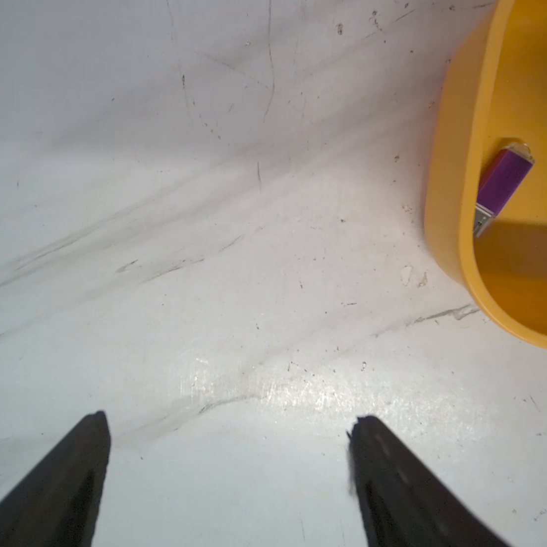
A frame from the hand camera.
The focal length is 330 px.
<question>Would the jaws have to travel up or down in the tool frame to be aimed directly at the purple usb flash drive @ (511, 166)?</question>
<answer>Up.</answer>
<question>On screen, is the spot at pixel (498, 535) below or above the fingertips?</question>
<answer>Below.</answer>
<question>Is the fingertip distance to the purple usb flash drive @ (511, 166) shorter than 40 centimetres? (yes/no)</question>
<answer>Yes.</answer>
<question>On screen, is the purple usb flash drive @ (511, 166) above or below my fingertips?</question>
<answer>Above.</answer>
